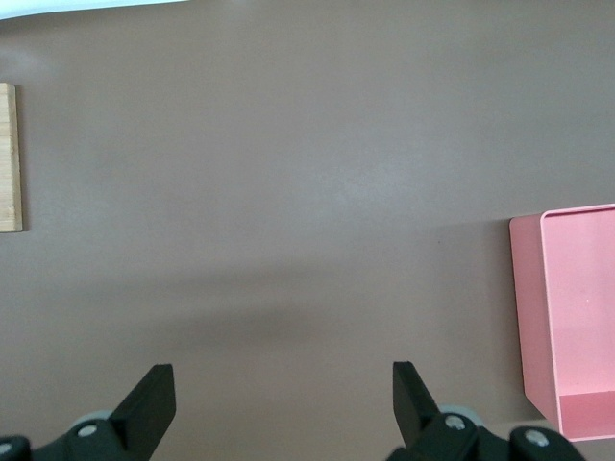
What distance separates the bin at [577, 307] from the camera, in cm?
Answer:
60.5 cm
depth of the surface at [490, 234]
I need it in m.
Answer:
0.604 m
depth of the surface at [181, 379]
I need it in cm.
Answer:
61.3 cm
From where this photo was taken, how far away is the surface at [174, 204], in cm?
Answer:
60.8 cm
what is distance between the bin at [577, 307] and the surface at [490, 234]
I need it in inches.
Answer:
7.4 in
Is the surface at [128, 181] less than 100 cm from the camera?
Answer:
yes
